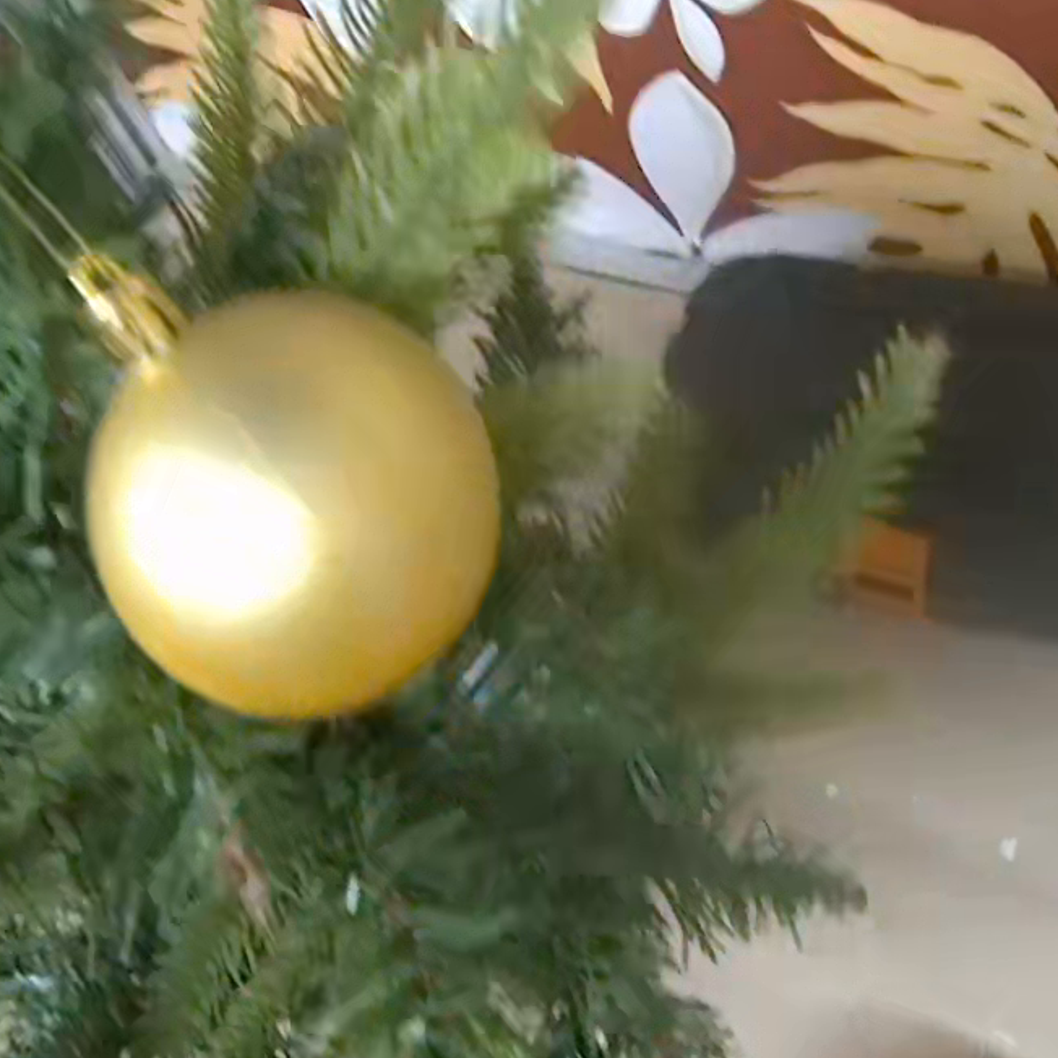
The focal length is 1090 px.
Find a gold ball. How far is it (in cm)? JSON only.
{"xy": [294, 523], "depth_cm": 14.0}
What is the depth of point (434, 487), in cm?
14.9
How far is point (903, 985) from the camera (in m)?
0.415
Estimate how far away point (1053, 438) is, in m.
0.443
